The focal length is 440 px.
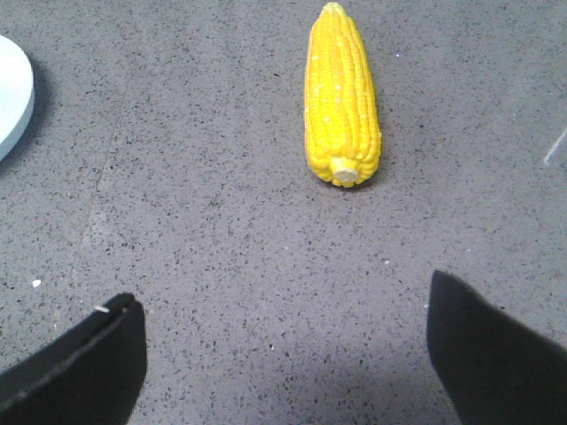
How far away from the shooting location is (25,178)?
314 millimetres

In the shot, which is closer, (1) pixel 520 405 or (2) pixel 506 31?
(1) pixel 520 405

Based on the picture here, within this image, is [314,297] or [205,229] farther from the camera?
[205,229]

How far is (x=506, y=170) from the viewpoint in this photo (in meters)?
0.31

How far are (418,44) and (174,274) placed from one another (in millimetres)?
283

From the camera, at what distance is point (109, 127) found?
0.34 m

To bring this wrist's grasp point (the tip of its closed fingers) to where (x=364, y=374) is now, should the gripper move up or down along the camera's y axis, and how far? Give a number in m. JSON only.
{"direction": "down", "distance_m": 0.063}

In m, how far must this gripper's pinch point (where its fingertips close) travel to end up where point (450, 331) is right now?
0.04

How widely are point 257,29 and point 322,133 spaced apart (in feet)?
0.55

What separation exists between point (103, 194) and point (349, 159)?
0.17 m

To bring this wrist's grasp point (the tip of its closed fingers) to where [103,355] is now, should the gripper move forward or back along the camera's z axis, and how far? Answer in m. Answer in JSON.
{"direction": "back", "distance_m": 0.024}

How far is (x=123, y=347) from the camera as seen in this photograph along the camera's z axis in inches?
4.00

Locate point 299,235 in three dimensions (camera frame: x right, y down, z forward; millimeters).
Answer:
(13, 22, 287)

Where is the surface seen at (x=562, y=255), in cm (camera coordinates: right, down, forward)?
(17.7, 3.3, 27.7)

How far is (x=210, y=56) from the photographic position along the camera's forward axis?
1.245ft

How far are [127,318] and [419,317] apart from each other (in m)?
0.20

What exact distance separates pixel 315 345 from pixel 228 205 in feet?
0.36

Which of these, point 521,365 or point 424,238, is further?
point 424,238

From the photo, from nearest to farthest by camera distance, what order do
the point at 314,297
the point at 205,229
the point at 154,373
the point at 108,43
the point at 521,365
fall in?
the point at 521,365
the point at 154,373
the point at 314,297
the point at 205,229
the point at 108,43

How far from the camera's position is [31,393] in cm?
7.1

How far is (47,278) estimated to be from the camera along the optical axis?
0.27 metres

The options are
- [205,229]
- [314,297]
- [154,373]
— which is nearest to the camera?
[154,373]

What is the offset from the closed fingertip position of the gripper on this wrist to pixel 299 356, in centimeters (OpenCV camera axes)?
(0.8, 5.5, 13.1)

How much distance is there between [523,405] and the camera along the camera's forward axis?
7.6 cm

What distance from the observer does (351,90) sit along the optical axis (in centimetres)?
29.4

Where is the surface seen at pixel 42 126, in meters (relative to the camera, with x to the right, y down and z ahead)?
(-0.184, -0.059, 0.340)

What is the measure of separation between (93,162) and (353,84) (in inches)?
7.68
